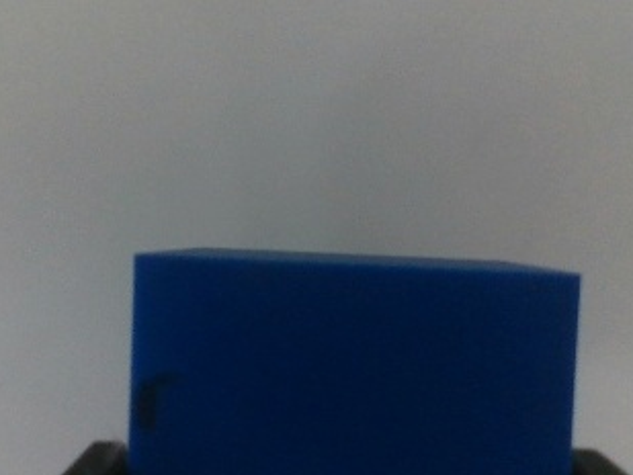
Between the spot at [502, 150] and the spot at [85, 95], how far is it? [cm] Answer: 8.6 cm.
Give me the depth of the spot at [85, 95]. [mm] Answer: 189 mm.
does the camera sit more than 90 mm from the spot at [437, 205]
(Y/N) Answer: Y.
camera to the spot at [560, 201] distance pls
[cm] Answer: 19.0 cm.
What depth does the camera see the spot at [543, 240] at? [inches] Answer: 7.5 in.
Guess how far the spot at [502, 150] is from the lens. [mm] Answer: 189 mm.
